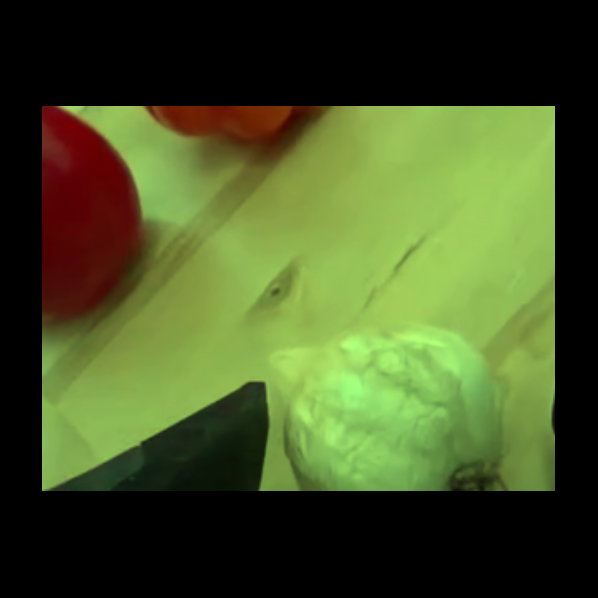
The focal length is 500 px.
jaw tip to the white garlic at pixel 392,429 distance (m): 0.026
